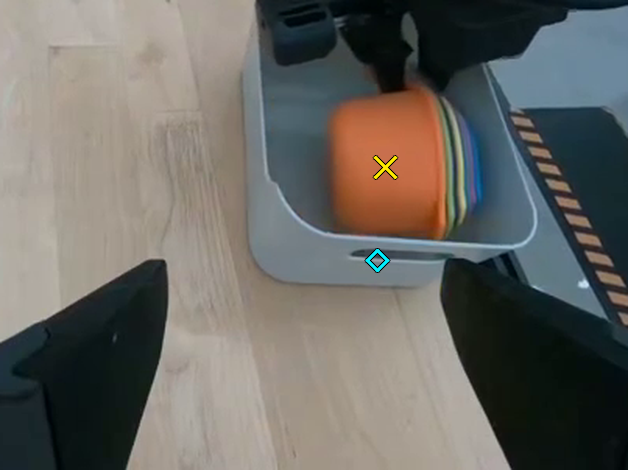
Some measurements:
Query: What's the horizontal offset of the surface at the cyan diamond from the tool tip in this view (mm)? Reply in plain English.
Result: For the surface at the cyan diamond: 53 mm right.
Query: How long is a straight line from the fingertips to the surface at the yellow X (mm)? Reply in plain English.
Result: I'd put it at 162 mm.
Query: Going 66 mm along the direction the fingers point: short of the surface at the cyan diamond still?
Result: Yes
